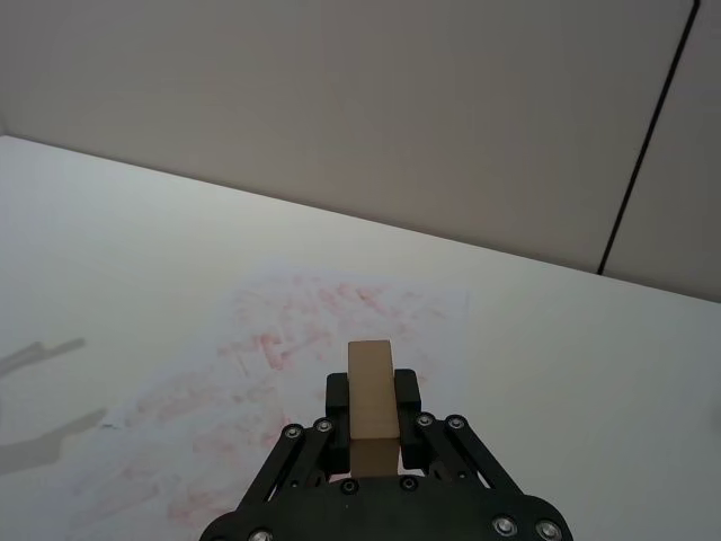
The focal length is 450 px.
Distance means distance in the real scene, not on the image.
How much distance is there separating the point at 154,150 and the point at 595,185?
0.554 meters

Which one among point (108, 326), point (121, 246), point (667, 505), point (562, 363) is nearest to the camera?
point (667, 505)

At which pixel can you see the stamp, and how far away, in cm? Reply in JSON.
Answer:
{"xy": [372, 399], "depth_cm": 16.1}

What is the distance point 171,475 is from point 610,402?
0.911 ft

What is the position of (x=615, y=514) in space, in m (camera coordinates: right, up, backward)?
(0.134, -0.128, -0.230)

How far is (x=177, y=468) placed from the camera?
25.0 cm

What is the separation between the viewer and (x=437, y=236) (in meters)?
0.489

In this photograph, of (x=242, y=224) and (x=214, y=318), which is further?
(x=242, y=224)

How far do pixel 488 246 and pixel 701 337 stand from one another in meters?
0.197

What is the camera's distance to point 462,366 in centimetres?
32.1

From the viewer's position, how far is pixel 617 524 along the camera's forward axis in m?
0.226

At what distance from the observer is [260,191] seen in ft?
1.868

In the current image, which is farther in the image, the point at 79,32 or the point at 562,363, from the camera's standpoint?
the point at 79,32

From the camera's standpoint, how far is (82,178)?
612 millimetres

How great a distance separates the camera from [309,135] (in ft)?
1.641

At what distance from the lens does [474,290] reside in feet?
1.318

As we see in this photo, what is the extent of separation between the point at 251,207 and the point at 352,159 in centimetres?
13.9

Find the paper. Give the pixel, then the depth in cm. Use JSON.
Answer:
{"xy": [283, 361], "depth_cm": 32.3}

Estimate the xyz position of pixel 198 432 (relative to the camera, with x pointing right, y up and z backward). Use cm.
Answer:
(-9.8, -9.9, -27.0)
